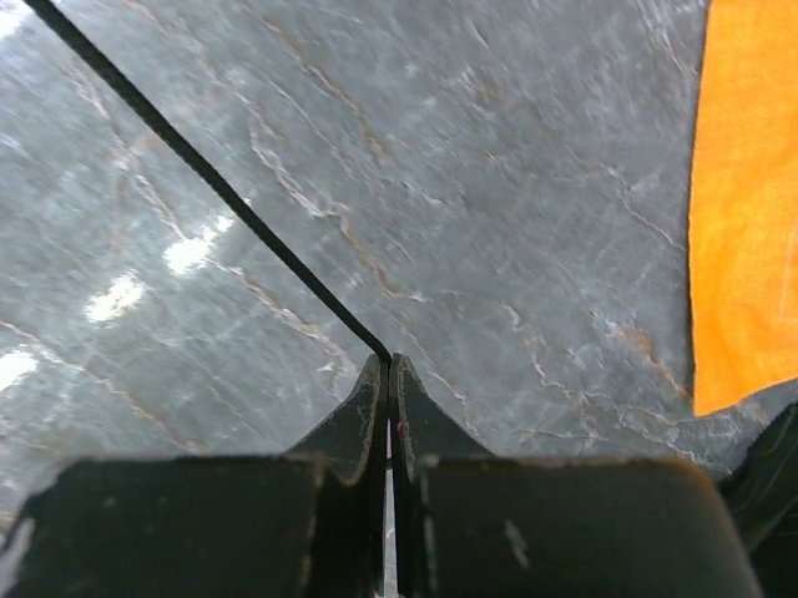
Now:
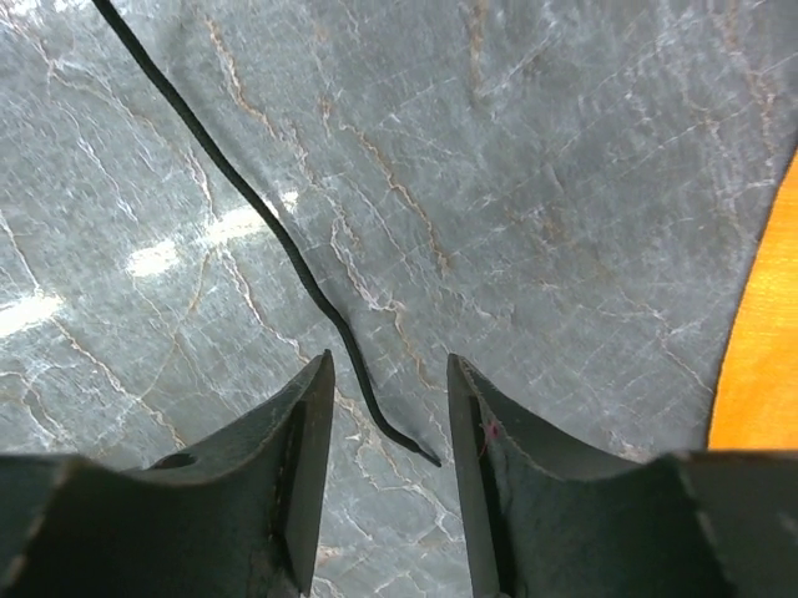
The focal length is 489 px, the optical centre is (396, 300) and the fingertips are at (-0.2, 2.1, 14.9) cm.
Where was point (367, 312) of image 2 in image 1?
[309, 221]
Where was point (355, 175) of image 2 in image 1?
[265, 64]
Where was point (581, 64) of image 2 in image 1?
out of view
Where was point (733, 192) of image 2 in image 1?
[664, 22]
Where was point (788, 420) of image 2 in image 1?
[764, 262]
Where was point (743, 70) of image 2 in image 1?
out of view
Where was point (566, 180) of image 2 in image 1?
[489, 33]
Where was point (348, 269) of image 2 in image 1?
[277, 174]
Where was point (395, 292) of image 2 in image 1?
[335, 192]
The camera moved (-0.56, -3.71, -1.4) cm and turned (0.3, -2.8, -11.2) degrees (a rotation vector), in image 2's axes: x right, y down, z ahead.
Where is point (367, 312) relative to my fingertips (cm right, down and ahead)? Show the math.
Same point in image 1: (309, 221)
Lens distortion: small
Without the rotation = (309, 221) rotated by (-0.3, 2.8, 11.2) degrees = (350, 211)
Parallax in y = 211 - 312 = -101 px
Pixels from centre = 211 - 300 = -89 px
Depth = (focal length × move down - pixels from centre × move ahead) / parallax = (489 × (-3.71) - (-89) × (-1.4)) / (-101) = (-1814.19 - 124.6) / (-101) = -1938.79 / (-101) = 19.2 cm
Right of the camera = (x - centre x) × depth / focal length = (367 - 396) × 19.2 / 489 = -1.1 cm
Down from the camera = (y - centre y) × depth / focal length = (312 - 300) × 19.2 / 489 = 0.5 cm
From the fingertips = (right, down, depth) - fingertips = (-1.1, 0.5, 19.2) - (-0.2, 2.1, 14.9) = (-0.9, -1.6, 4.3) cm
If I closed now, would that point be between the fingertips? no
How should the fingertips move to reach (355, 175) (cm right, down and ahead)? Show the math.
Same point in image 1: (265, 64)
Lens distortion: small
Without the rotation = (265, 64) rotated by (-0.3, 2.8, 11.2) degrees = (338, 51)
Parallax in y = 51 - 175 = -124 px
Pixels from centre = 51 - 300 = -249 px
Depth = (focal length × move down - pixels from centre × move ahead) / parallax = (489 × (-3.71) - (-249) × (-1.4)) / (-124) = (-1814.19 - 348.6) / (-124) = -2162.79 / (-124) = 17.4 cm
Right of the camera = (x - centre x) × depth / focal length = (355 - 396) × 17.4 / 489 = -1.5 cm
Down from the camera = (y - centre y) × depth / focal length = (175 - 300) × 17.4 / 489 = -4.4 cm
From the fingertips = (right, down, depth) - fingertips = (-1.5, -4.4, 17.4) - (-0.2, 2.1, 14.9) = (-1.3, -6.5, 2.5) cm
If I closed now, would that point be between the fingertips? no
